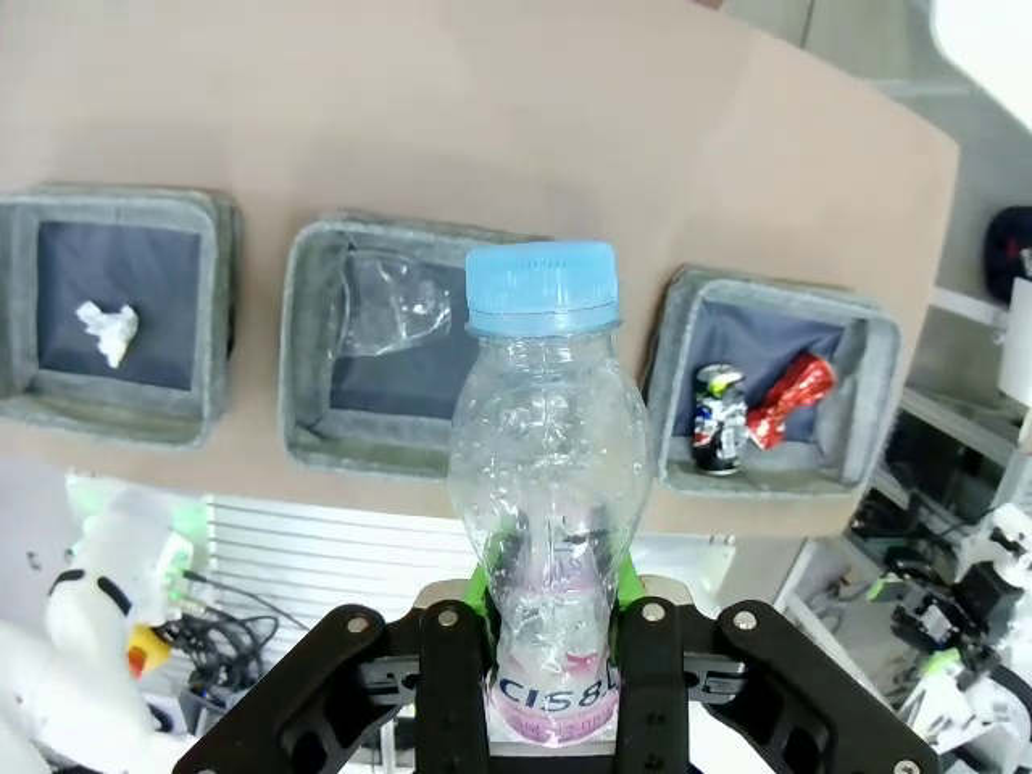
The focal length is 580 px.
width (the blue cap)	1.7 cm
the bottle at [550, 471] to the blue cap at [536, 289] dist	3.2 cm
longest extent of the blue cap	2.8 cm
